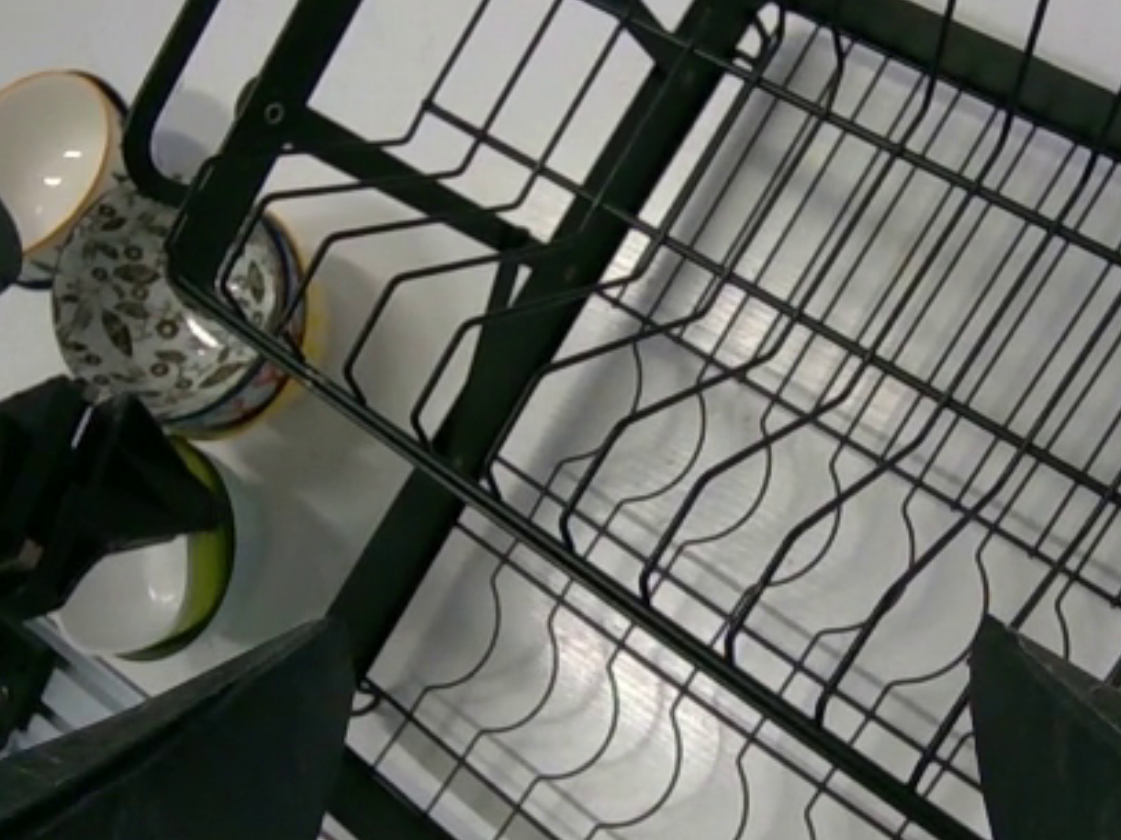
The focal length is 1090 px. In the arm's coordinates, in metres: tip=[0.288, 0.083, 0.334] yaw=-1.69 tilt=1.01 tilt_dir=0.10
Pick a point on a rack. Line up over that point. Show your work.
Rack: at (998, 285)
Where the gripper would land: (948, 625)
Offset right in the picture ≈ 0.024 m
Offset up in the picture ≈ 0.140 m
Picture right, in the arm's axes = (cos(yaw), sin(yaw)) = (cos(-1.69), sin(-1.69)) = (-0.119, -0.993)
Picture up, in the arm's axes = (-sin(yaw), cos(yaw)) = (0.993, -0.119)
Move = offset right · picture right + offset up · picture up = 0.024 · (-0.119, -0.993) + 0.140 · (0.993, -0.119) = (0.136, -0.040) m
Goal = tip + move = (0.288, 0.083) + (0.136, -0.040) = (0.424, 0.043) m
Distance to move = √(0.136² + (-0.040)²) = 0.142 m
Lined up before the move (within 0.02 m)? 0.142 ≥ 0.02, so no
